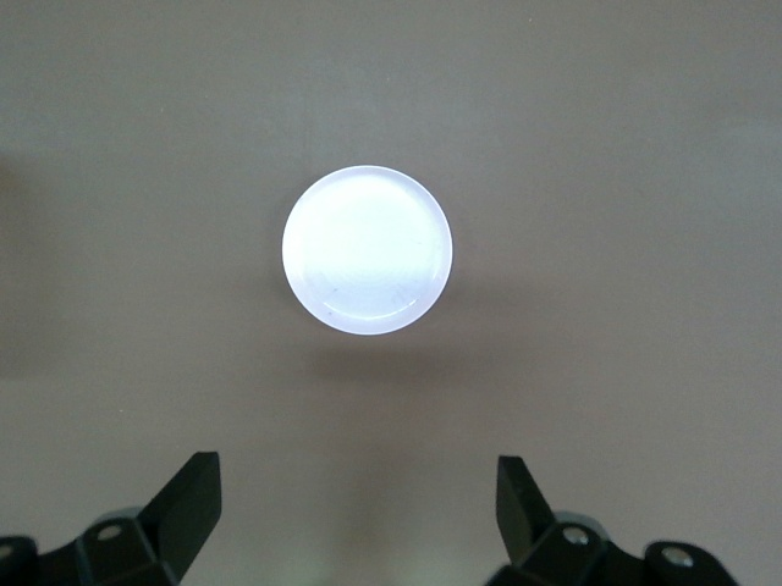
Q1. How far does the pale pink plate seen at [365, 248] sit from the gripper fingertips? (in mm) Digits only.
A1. 372

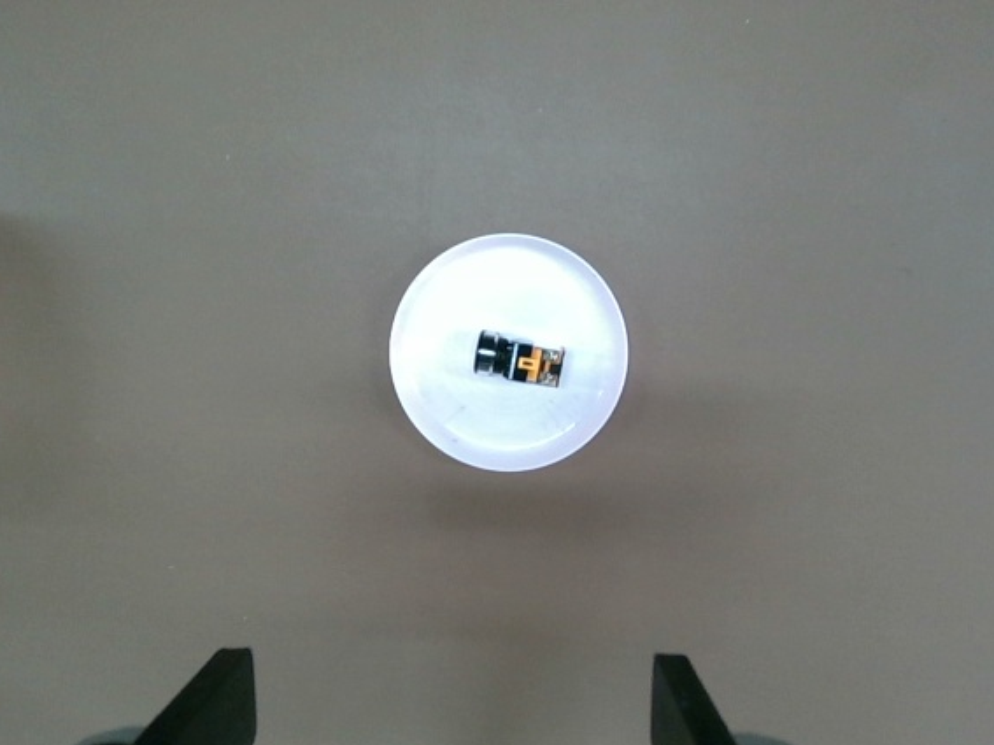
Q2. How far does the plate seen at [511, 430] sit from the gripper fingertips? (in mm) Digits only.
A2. 384

